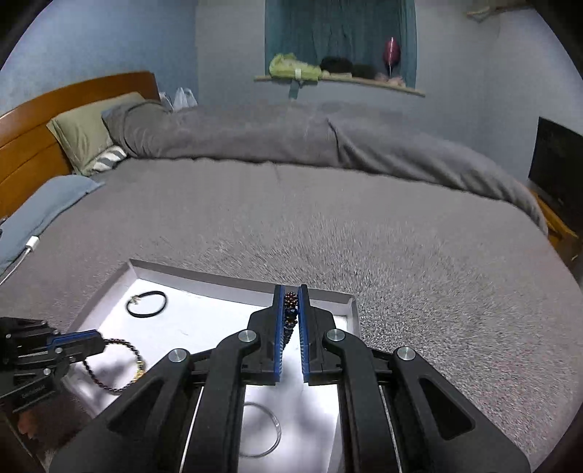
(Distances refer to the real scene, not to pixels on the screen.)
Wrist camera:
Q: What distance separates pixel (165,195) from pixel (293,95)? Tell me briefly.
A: roughly 72.0 in
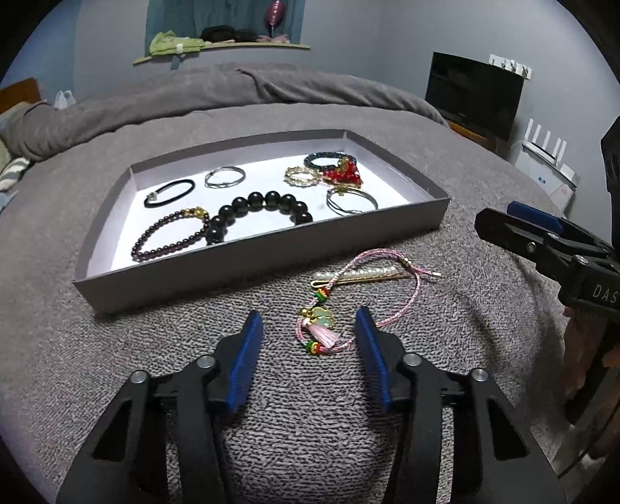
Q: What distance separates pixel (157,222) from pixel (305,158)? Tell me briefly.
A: roughly 7.2 in
